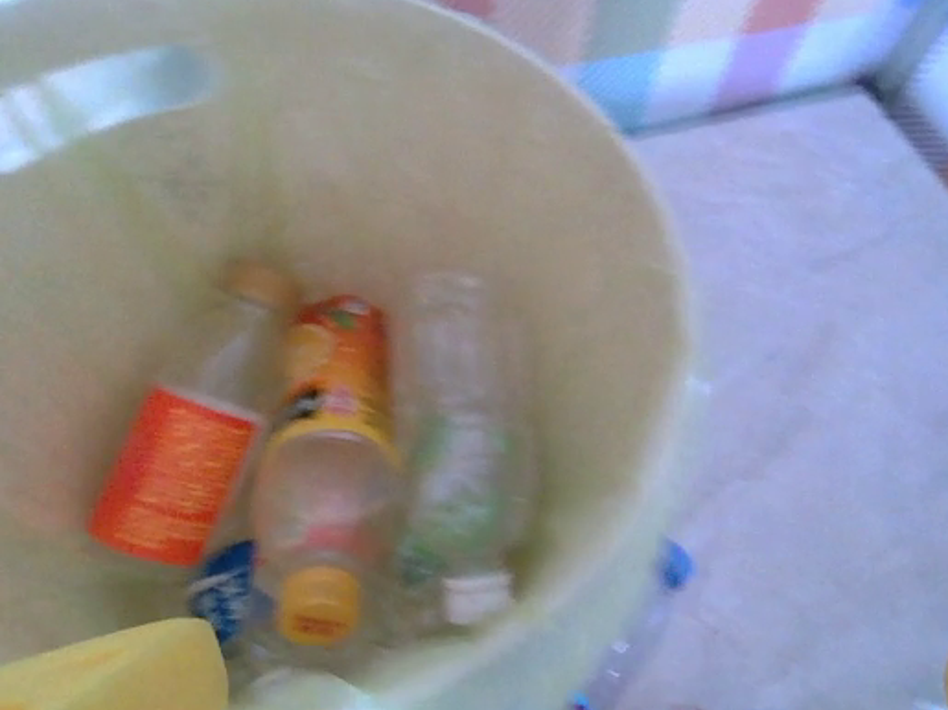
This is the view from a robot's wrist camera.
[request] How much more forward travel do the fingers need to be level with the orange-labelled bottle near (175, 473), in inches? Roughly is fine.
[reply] About 8in.
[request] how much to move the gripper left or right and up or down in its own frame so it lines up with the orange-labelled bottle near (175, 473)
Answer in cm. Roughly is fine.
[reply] The gripper should go 18cm to the left and 11cm down.
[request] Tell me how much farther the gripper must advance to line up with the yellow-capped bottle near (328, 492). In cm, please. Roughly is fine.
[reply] Approx. 21cm.
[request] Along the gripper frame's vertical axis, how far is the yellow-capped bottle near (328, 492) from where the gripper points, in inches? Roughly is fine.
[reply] For the arm to point straight at the yellow-capped bottle near (328, 492), its up/down shift in the gripper's own frame is 5in down.
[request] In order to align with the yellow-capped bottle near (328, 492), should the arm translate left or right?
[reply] I'm going with left.
